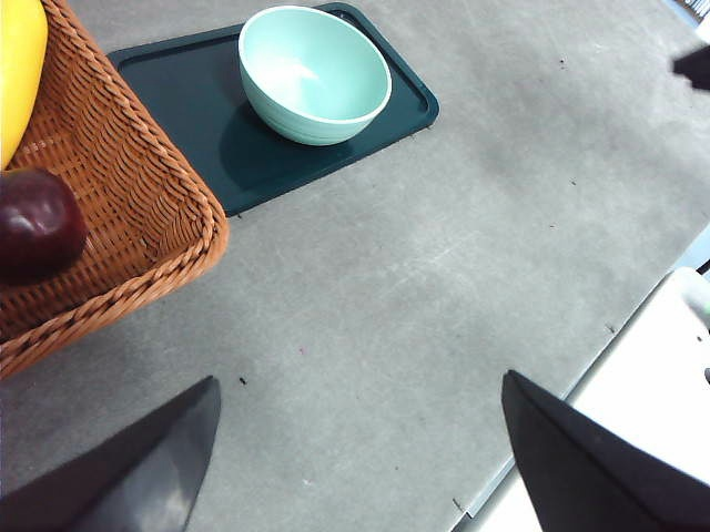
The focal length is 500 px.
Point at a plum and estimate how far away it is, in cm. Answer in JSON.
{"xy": [36, 225], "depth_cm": 25.3}
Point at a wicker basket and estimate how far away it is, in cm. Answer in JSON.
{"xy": [143, 211], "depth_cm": 32.2}
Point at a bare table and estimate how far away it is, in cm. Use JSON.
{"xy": [377, 299], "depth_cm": 38.0}
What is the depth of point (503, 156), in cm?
50.6
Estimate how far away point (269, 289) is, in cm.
35.3
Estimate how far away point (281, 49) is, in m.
0.427
